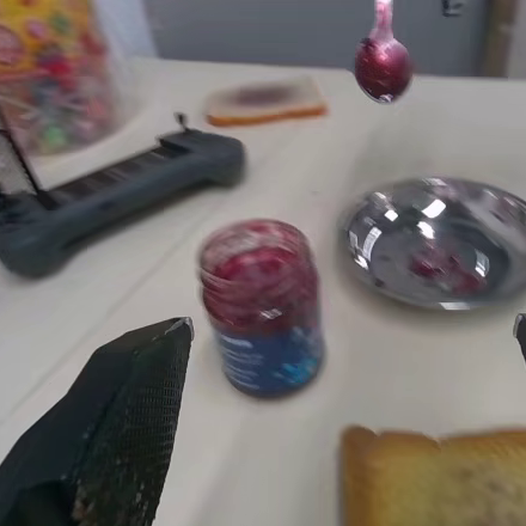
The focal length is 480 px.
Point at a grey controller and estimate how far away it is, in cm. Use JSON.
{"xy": [36, 238], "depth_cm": 33.8}
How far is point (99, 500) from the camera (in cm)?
6.1
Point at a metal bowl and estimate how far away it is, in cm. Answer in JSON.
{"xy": [438, 242], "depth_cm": 34.0}
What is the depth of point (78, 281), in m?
0.344
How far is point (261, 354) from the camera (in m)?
0.227
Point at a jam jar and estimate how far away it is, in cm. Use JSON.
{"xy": [260, 277], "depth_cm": 21.0}
